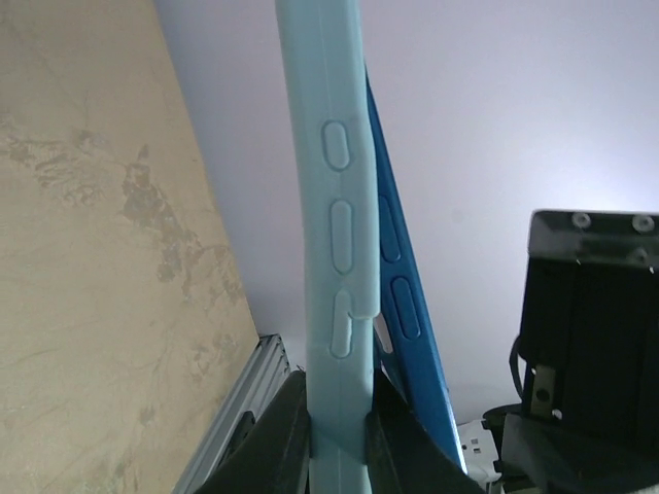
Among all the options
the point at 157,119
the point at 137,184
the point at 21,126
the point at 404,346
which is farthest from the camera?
the point at 157,119

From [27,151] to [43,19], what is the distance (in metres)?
0.15

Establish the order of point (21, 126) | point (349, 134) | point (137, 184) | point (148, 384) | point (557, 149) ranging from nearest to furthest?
point (349, 134), point (21, 126), point (148, 384), point (137, 184), point (557, 149)

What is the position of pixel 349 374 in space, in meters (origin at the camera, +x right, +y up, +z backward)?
(0.003, -0.022, -0.070)

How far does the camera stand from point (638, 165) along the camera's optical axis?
0.66 m

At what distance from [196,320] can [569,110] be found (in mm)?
662

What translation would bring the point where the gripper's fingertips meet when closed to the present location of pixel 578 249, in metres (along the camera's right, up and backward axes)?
(0.103, 0.033, -0.073)

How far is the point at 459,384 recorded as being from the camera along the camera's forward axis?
32.38 inches

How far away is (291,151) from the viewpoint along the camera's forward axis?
0.71 meters

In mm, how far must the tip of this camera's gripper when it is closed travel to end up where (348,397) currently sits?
25

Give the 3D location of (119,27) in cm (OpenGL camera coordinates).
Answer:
(-26.6, 27.9, -50.1)

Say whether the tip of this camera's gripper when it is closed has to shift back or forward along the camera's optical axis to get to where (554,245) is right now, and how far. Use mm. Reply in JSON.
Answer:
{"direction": "forward", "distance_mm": 77}

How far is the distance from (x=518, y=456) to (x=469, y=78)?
623 mm

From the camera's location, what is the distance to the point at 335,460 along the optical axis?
0.07 metres

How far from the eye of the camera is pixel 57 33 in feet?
1.29

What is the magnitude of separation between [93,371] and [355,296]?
0.37 metres

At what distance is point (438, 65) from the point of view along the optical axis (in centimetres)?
64.8

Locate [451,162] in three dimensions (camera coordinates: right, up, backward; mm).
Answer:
(206, 147, -686)

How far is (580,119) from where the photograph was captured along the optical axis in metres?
0.65

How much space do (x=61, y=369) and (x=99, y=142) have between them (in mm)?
233

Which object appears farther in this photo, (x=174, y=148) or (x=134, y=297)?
(x=174, y=148)

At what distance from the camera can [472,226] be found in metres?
0.71

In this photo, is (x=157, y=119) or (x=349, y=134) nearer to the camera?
(x=349, y=134)

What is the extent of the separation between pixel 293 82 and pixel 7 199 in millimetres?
342

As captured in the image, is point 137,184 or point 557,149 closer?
point 137,184

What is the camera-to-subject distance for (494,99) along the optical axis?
0.65m

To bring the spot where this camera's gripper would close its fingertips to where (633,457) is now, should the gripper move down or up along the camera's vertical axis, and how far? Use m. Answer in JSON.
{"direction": "down", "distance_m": 0.049}
